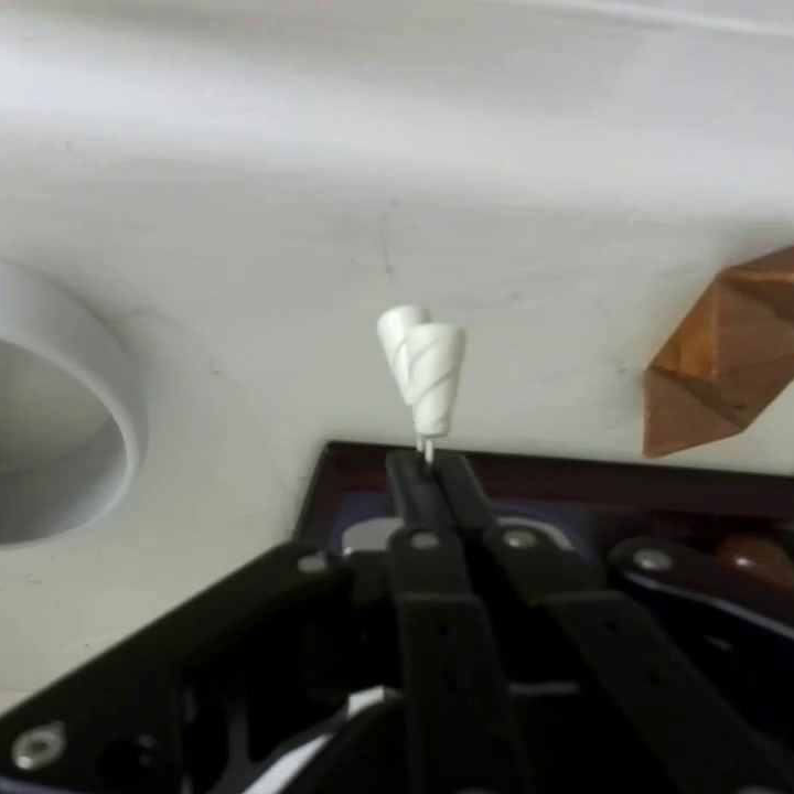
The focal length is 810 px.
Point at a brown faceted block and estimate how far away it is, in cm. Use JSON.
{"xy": [743, 343], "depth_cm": 19.8}
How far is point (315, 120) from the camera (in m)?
0.172
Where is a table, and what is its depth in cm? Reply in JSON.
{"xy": [235, 331], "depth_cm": 20.5}
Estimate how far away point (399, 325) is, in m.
0.171
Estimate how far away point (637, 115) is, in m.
0.185
